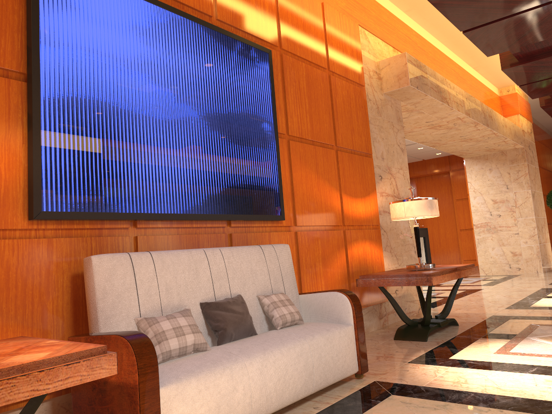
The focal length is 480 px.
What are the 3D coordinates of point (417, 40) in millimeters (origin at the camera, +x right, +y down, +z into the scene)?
(2122, -2207, 7162)

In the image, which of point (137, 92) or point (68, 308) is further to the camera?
point (137, 92)

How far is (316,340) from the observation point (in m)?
2.83

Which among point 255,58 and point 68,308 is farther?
point 255,58

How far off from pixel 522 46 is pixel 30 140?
607 centimetres

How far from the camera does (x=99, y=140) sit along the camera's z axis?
8.76 ft

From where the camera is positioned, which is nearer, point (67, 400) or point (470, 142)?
point (67, 400)

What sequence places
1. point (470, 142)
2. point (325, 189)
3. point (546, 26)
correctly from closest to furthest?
point (325, 189) < point (546, 26) < point (470, 142)

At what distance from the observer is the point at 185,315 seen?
2.51 m

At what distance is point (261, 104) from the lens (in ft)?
12.6

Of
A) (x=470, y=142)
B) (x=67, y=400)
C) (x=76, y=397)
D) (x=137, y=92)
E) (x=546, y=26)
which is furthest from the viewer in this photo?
(x=470, y=142)

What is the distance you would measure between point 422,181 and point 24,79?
12474 mm

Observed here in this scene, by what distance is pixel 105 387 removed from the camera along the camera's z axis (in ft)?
6.61

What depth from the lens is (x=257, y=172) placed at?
3694 mm

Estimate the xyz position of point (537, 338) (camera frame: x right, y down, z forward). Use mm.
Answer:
(2172, 1255, 3973)

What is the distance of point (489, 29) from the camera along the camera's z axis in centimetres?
564

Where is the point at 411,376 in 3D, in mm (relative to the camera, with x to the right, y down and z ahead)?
(895, 1245, 3153)

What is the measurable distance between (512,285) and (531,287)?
1.35 feet

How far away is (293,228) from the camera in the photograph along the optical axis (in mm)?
4077

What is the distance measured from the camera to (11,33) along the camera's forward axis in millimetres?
2427

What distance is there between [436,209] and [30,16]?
3.59 metres

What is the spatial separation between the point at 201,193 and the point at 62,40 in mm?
1234

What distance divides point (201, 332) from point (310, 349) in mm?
635
